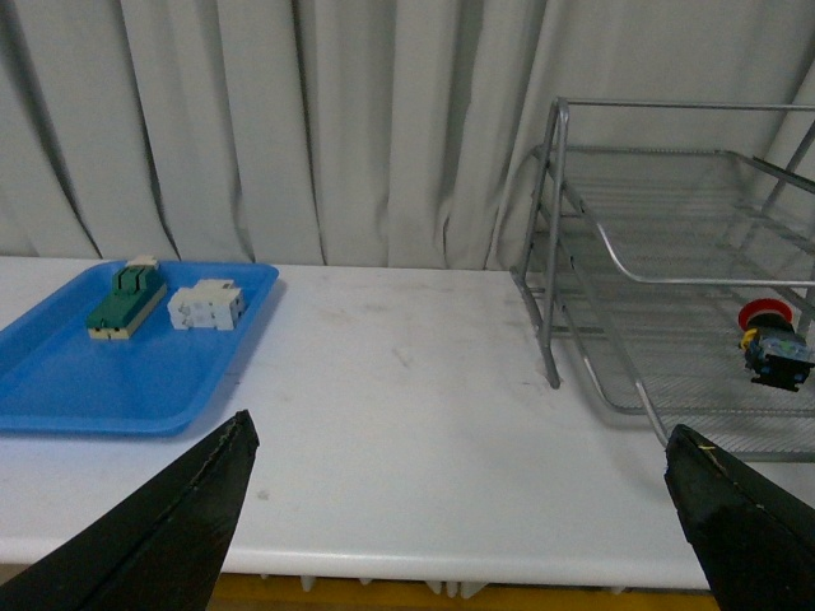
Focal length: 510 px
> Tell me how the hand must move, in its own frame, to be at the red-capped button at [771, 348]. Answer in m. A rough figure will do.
right 0.27, down 0.15, forward 0.24
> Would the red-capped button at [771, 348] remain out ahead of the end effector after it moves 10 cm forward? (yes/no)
Yes.
